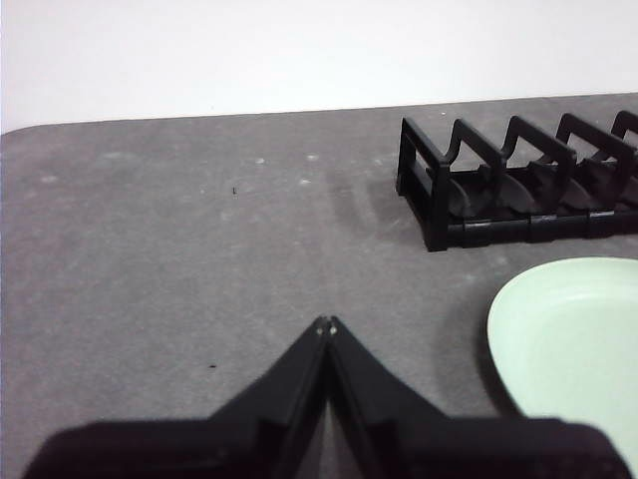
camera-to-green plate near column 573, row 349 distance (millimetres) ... 279
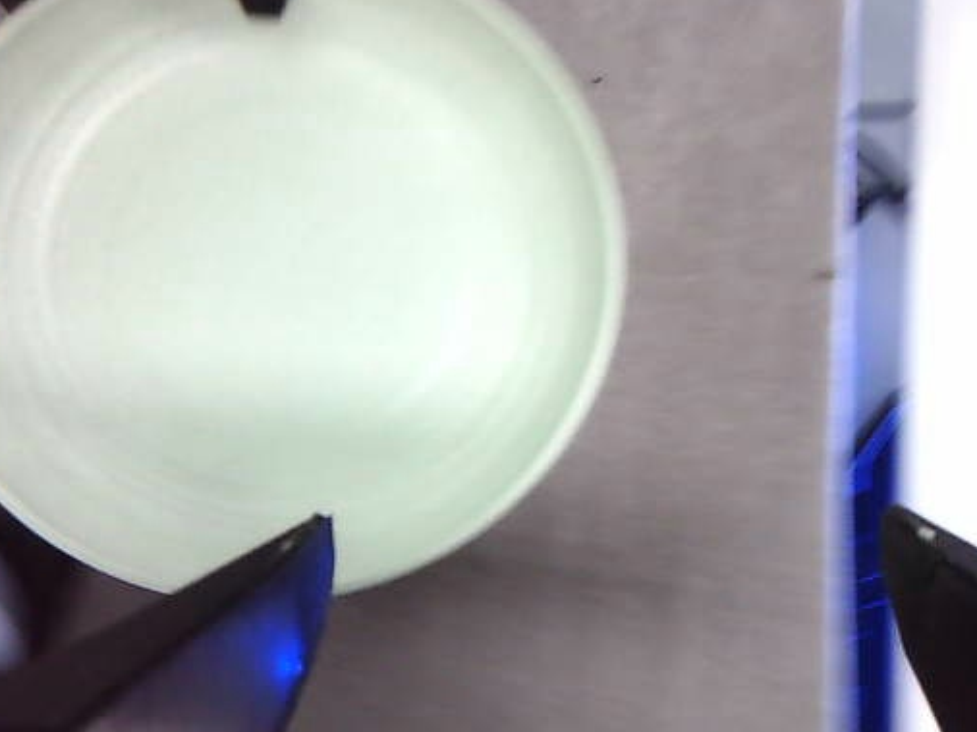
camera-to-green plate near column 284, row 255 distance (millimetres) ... 249
